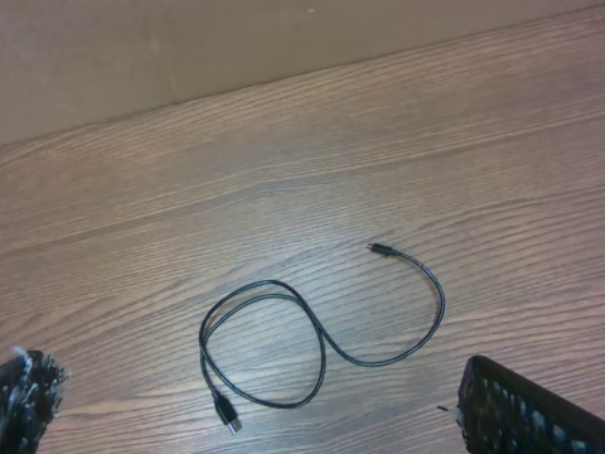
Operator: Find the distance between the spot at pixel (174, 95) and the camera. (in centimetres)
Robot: It's 55.7 cm away.
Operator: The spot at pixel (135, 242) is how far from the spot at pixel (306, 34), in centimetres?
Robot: approx 34.7 cm
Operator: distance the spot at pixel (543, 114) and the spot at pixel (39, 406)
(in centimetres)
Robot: That's roughly 64.7 cm.
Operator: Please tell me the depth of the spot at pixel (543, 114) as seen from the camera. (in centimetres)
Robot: Maybe 57.3 cm.
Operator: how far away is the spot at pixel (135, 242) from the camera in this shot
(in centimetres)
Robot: Roughly 50.9 cm.
